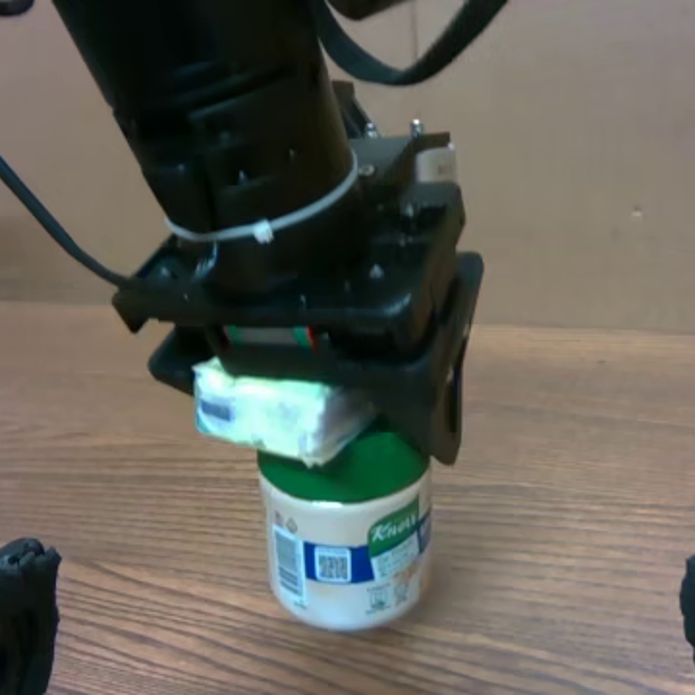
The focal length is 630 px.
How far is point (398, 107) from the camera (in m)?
0.578
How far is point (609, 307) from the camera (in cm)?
59.9
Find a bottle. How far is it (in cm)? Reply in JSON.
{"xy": [348, 520], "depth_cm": 21.3}
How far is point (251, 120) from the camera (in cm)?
14.6
